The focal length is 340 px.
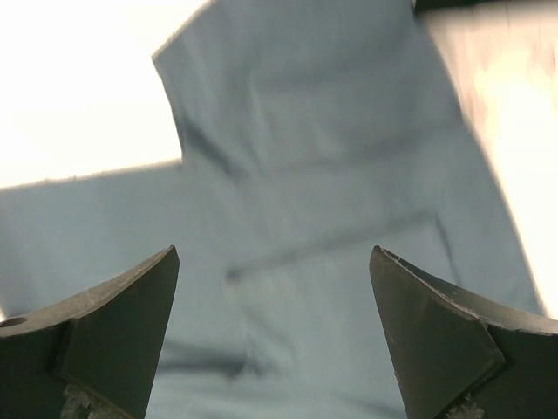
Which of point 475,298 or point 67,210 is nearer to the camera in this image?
point 475,298

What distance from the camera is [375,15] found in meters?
0.228

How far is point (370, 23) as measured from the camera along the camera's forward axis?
0.757ft

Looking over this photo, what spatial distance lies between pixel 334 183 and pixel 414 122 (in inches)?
2.88

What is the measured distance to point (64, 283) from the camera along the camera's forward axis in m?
0.418

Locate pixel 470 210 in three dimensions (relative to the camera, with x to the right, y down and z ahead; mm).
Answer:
(140, 0, 245)

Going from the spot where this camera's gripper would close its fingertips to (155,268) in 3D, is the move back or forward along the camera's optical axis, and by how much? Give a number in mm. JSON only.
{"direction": "back", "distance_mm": 26}

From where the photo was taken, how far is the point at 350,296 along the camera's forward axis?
0.297m

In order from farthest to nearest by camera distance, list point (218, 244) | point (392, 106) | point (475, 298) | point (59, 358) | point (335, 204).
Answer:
point (218, 244) → point (335, 204) → point (392, 106) → point (475, 298) → point (59, 358)

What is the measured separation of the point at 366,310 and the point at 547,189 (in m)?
0.160

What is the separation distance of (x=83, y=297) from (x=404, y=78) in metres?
0.230

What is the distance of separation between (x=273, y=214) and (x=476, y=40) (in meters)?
0.190

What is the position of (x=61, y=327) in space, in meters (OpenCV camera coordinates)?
(-0.045, 0.025, 0.071)

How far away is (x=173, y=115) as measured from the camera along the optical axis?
0.987 ft

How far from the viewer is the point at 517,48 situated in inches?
8.25

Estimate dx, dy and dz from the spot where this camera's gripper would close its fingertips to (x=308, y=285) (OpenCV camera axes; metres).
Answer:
(0.030, 0.047, 0.158)

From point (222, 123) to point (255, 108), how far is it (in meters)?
0.032

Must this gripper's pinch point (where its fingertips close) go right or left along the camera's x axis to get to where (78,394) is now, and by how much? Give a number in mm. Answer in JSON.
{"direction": "left", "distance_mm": 43}

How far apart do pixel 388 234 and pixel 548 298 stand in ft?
0.396

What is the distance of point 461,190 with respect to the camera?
0.797 ft

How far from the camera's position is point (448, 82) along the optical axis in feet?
0.742

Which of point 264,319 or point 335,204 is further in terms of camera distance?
point 264,319

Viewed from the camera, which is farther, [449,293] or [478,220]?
[478,220]

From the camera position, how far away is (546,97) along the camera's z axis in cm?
21.2

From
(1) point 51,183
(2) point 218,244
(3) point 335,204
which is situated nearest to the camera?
(3) point 335,204

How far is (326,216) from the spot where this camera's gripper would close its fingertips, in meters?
0.141

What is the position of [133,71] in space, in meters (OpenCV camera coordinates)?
(-0.128, -0.124, 0.301)
